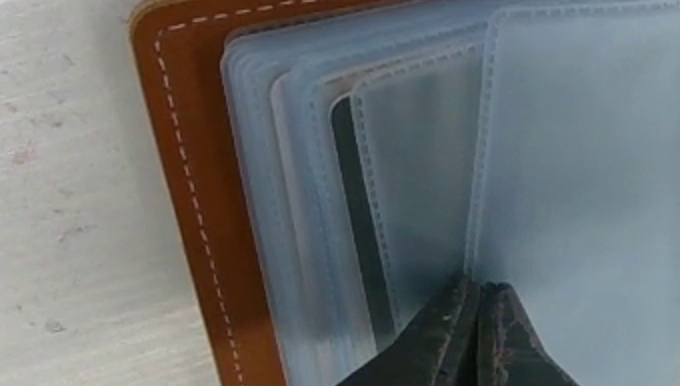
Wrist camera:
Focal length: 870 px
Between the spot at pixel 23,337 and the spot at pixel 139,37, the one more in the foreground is the spot at pixel 139,37.
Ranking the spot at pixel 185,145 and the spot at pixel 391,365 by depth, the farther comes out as the spot at pixel 185,145.
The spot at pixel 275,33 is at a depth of 12 cm.
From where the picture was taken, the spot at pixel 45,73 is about 13 cm away.
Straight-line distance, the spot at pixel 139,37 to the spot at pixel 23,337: 6 cm.
